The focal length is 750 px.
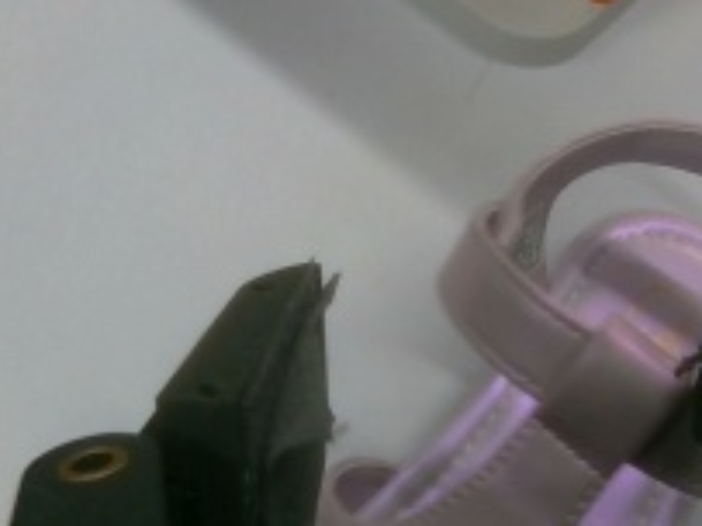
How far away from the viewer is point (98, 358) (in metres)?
0.182

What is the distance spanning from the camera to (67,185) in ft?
0.665

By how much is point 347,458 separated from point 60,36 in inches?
5.75

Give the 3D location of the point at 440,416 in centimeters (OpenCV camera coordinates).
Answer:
(2.1, 3.6, 17.5)

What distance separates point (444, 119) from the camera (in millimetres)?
214

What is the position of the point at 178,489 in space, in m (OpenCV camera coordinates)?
(-0.015, 0.021, 0.070)

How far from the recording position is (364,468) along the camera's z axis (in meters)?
0.168

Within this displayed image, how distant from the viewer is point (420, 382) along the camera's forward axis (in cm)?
17.9

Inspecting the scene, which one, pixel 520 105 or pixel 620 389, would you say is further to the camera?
pixel 520 105

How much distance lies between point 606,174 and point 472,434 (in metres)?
0.088

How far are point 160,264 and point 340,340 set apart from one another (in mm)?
49

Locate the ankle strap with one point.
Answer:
(544, 327)

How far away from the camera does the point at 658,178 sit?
0.205 metres

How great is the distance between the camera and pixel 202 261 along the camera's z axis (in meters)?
0.193

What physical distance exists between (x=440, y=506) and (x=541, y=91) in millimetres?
127

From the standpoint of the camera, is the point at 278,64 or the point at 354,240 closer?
the point at 354,240

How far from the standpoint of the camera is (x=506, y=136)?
212 mm

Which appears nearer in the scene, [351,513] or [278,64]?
[351,513]
